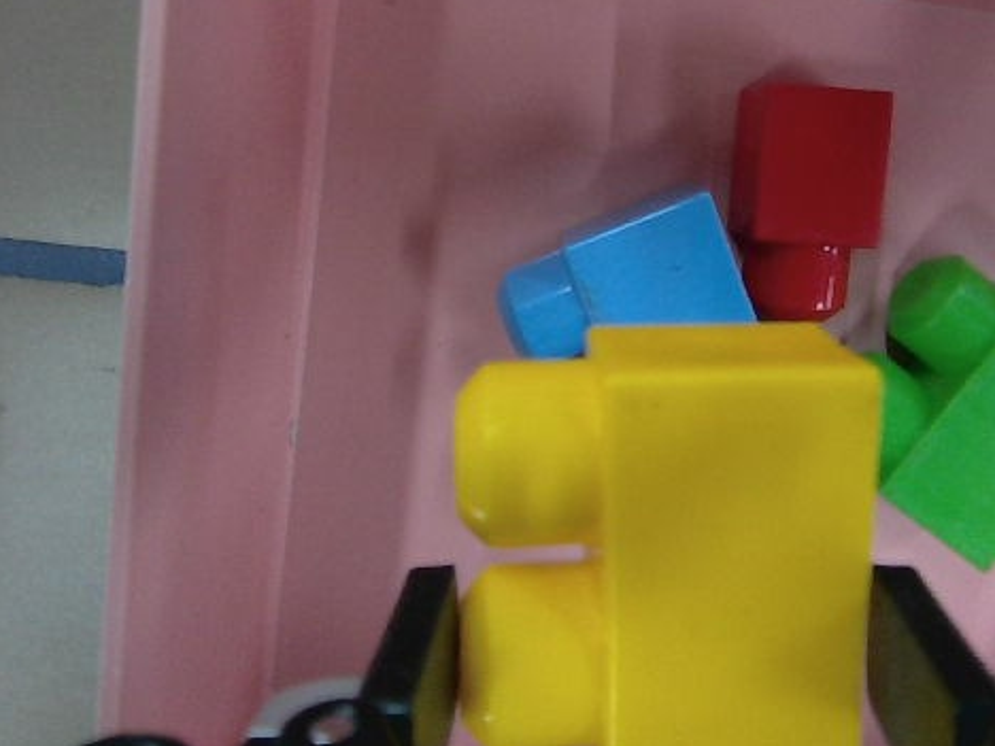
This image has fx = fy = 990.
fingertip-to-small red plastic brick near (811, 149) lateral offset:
Right: 3.9 cm.
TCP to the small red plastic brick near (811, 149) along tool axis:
8.9 cm.
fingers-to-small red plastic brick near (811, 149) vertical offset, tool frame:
Up: 7.2 cm.
